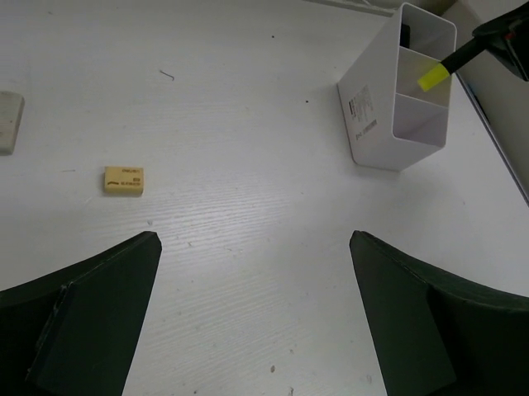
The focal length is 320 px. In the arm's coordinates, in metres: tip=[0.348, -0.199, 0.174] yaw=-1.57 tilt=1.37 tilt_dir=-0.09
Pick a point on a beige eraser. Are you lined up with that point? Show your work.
Beige eraser: at (121, 181)
Where the gripper would land if it went straight down: (185, 296)
Error right in the picture ≈ -0.070 m
Error up in the picture ≈ 0.092 m
Picture right, in the arm's axes = (cos(yaw), sin(yaw)) = (cos(-1.57), sin(-1.57)) = (0.001, -1.000)
Picture up, in the arm's axes = (-sin(yaw), cos(yaw)) = (1.000, 0.001)
Move = error right * picture right + error up * picture up = -0.070 * (0.001, -1.000) + 0.092 * (1.000, 0.001) = (0.092, 0.070) m
New position = tip + move = (0.348, -0.199) + (0.092, 0.070) = (0.440, -0.129) m
Length of the move = sqrt(0.092^2 + 0.070^2) = 0.116 m
Lined up (within 0.02 m)? 0.116 >= 0.02, so no
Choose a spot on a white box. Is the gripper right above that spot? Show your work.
White box: at (383, 115)
Where the gripper would land if it went straight down: (185, 296)
Error right in the picture ≈ 0.197 m
Error up in the picture ≈ 0.210 m
Picture right, in the arm's axes = (cos(yaw), sin(yaw)) = (cos(-1.57), sin(-1.57)) = (0.001, -1.000)
Picture up, in the arm's axes = (-sin(yaw), cos(yaw)) = (1.000, 0.001)
Move = error right * picture right + error up * picture up = 0.197 * (0.001, -1.000) + 0.210 * (1.000, 0.001) = (0.210, -0.197) m
New position = tip + move = (0.348, -0.199) + (0.210, -0.197) = (0.558, -0.396) m
Length of the move = sqrt(0.210^2 + (-0.197)^2) = 0.288 m
Lined up (within 0.02 m)? 0.288 >= 0.02, so no
